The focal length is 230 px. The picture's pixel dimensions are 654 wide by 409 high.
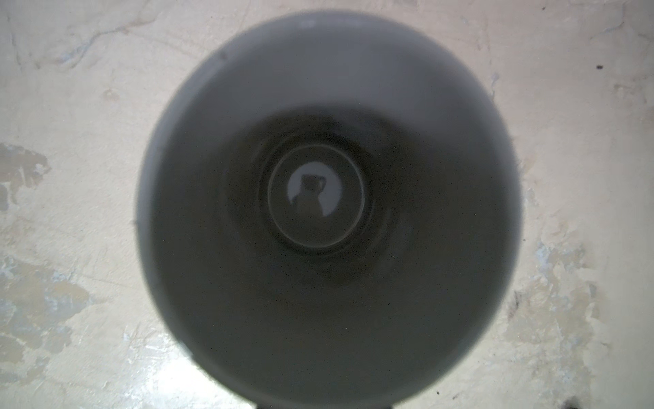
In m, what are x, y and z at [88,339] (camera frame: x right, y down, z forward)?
(-0.157, 0.086, 0.154)

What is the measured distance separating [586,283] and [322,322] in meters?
0.233

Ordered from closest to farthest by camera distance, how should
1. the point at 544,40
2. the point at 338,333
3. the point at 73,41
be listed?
the point at 338,333, the point at 73,41, the point at 544,40

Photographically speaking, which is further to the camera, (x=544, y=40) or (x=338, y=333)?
(x=544, y=40)

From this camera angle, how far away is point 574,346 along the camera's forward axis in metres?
0.185

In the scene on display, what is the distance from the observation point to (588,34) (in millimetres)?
172

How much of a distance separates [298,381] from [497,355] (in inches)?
7.90

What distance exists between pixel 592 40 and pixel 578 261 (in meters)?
0.158

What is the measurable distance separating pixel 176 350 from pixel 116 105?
15.8cm

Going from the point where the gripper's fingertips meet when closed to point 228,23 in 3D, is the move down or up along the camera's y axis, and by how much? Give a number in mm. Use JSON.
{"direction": "up", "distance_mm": 160}

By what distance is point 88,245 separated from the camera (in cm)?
15.1

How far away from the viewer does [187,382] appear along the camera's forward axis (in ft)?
0.528

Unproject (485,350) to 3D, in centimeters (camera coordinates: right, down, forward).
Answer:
(12.6, 10.9, 17.8)

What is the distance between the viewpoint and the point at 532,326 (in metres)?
0.181

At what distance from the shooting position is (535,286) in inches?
7.06

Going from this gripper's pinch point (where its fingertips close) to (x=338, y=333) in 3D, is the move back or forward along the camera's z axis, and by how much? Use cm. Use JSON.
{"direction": "back", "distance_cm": 1.8}

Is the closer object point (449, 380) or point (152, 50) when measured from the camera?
point (152, 50)

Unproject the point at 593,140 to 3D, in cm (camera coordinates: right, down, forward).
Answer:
(20.8, -4.4, 17.7)

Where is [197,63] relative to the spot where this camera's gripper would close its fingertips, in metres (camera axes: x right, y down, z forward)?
(-0.081, -0.135, 0.057)

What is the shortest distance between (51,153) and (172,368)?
0.504 ft

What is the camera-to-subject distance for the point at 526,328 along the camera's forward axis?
0.592ft

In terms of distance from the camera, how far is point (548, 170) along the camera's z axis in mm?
175

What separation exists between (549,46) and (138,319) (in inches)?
13.61

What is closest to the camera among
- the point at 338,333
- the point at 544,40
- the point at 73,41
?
the point at 338,333

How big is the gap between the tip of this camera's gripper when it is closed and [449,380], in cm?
15.1

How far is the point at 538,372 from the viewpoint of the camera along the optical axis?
0.183 metres
